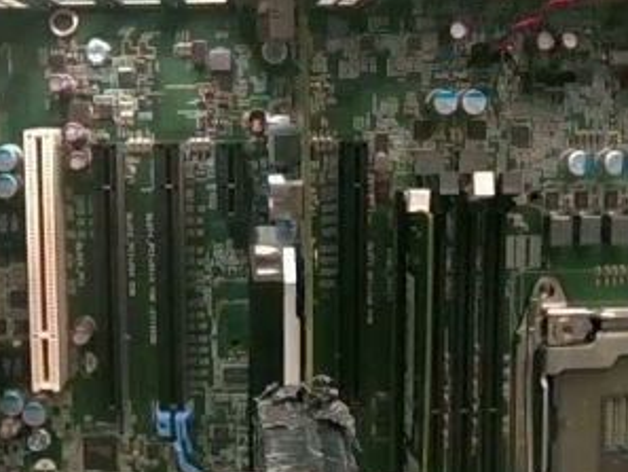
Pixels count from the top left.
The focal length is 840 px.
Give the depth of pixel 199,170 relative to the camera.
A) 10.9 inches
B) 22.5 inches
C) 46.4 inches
A
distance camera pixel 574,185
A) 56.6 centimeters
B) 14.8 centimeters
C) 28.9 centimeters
C
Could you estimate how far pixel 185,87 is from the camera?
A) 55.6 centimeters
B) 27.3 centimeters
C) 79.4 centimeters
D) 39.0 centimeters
B
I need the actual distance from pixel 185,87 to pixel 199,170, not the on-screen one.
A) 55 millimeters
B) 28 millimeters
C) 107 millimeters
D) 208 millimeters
B
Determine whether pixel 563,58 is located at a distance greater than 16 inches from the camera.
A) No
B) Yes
A
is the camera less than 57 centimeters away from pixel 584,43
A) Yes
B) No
A
